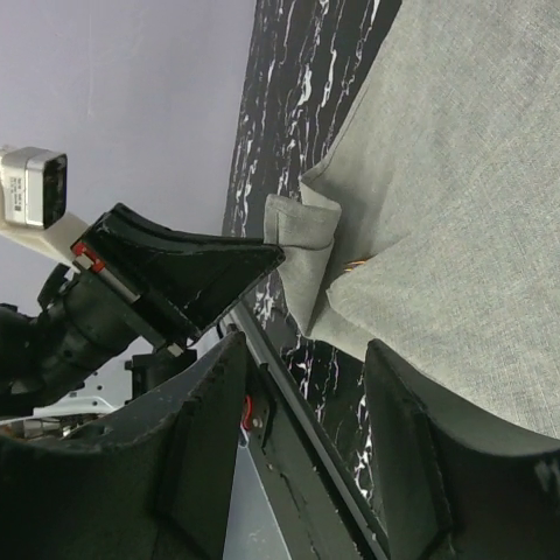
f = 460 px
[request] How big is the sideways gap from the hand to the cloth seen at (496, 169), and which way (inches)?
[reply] right 4.3 inches
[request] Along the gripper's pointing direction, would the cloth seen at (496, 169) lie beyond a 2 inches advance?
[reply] yes
